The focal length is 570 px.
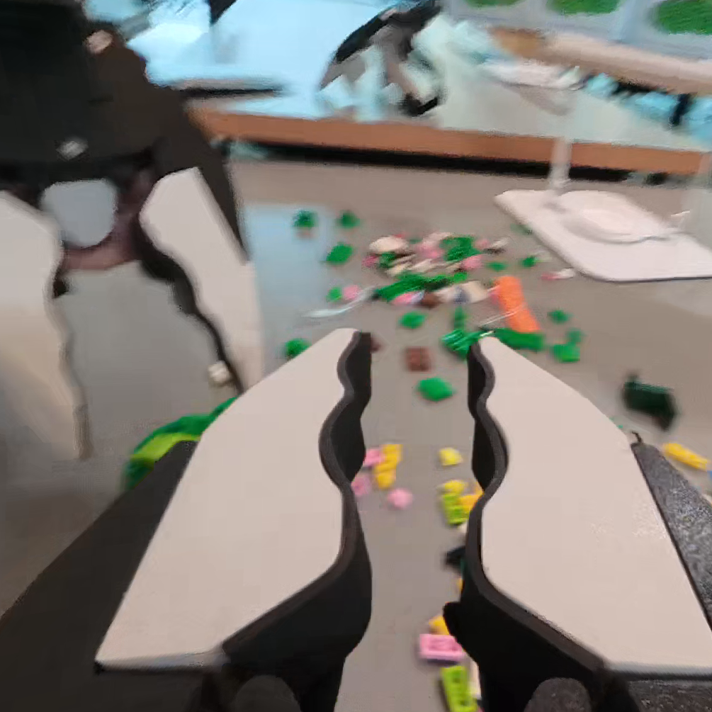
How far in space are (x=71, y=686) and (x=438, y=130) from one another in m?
0.733

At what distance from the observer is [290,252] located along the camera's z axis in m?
0.499

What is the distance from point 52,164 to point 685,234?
2.011 ft

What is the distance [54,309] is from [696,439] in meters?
0.330

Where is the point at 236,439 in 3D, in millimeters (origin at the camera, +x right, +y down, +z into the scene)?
(-19, 14, 95)

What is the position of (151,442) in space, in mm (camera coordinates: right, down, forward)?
(-91, 41, 271)

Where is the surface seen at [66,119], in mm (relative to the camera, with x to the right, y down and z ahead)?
(-96, -79, 212)

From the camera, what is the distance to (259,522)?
0.260 ft

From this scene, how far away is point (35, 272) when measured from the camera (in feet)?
0.668

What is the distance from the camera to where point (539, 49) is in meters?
0.534

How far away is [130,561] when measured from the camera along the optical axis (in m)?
0.075

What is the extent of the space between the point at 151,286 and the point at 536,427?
1.275 ft

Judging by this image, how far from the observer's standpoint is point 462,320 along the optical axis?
405 millimetres

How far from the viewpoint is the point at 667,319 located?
441 mm

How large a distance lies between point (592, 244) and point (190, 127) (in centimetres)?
44.1

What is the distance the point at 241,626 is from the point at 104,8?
119.3cm

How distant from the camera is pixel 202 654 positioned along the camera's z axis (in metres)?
0.063

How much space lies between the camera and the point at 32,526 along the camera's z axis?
0.255 metres
